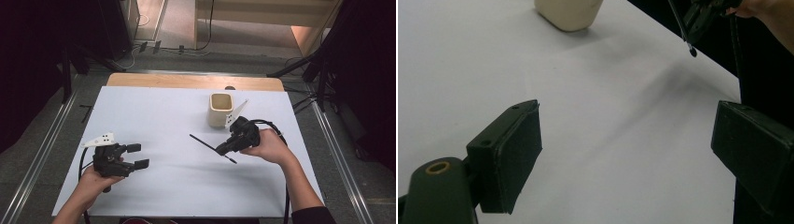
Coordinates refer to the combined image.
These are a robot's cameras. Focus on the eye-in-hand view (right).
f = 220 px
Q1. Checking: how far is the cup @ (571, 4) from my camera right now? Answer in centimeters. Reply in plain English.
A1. The cup @ (571, 4) is at a depth of 31.1 cm.

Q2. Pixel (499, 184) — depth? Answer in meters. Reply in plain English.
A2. Measured from the camera, pixel (499, 184) is 0.070 m away.

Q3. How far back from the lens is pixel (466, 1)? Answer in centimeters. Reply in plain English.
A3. The z-distance from the camera to pixel (466, 1) is 29.2 cm.

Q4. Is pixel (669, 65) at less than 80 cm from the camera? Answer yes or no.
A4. yes

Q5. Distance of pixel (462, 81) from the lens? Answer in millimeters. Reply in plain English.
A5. Seen from the camera, pixel (462, 81) lies at a depth of 206 mm.

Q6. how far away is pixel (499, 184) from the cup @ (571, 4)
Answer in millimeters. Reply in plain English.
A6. A string stretched from the cup @ (571, 4) to pixel (499, 184) would measure 297 mm.

